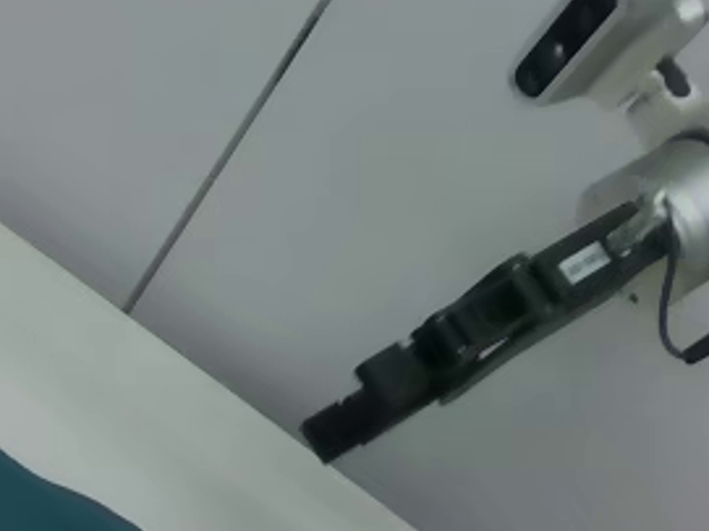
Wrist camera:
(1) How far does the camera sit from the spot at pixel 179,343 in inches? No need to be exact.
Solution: 37 inches
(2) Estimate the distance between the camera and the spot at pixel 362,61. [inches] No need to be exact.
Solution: 36 inches
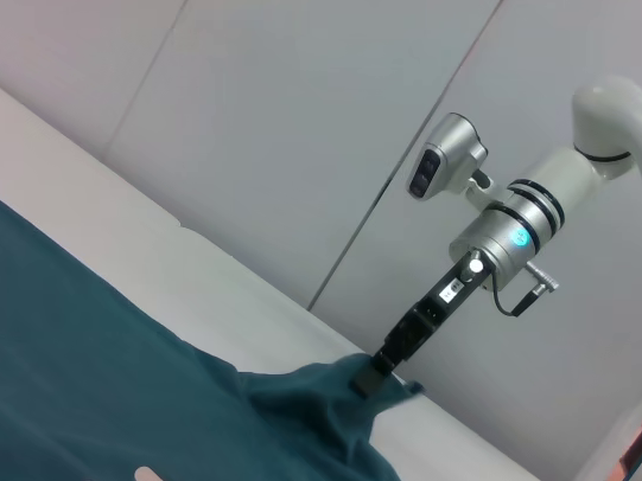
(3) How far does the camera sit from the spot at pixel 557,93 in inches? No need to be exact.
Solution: 34 inches
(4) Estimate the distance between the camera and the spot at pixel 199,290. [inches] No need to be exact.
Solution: 30 inches
